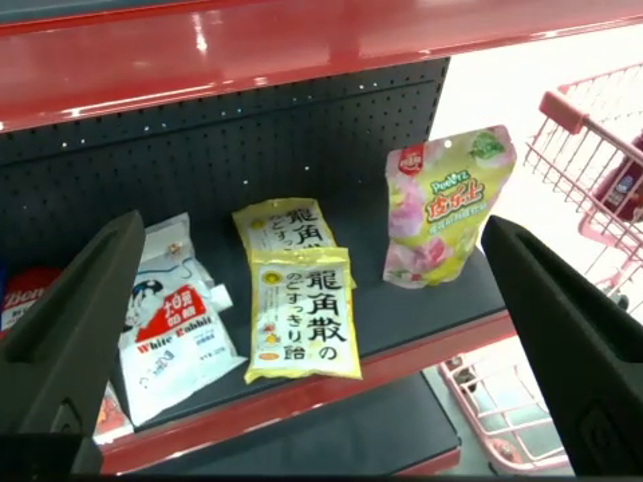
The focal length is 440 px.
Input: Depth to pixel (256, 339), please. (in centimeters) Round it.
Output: 51
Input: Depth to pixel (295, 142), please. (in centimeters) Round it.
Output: 64
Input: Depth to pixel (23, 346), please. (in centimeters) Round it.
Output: 8
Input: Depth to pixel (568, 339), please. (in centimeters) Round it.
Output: 10
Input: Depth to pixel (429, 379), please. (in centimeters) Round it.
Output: 95
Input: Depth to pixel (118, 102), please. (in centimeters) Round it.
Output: 18
